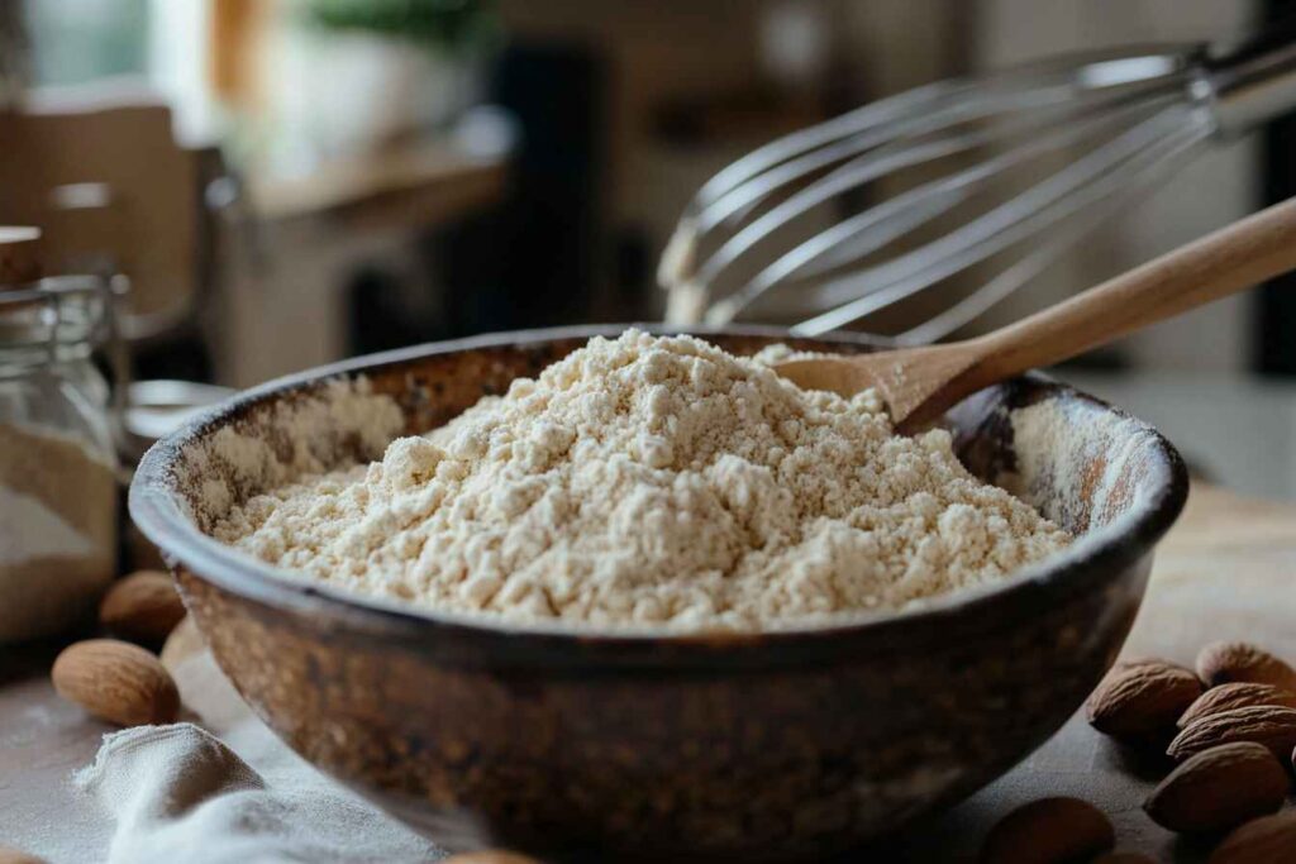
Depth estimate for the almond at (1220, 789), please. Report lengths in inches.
15
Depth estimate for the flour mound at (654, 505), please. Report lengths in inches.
14
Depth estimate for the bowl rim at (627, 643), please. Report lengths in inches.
12
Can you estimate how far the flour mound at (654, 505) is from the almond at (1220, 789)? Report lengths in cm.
11
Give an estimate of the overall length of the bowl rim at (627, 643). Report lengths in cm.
15
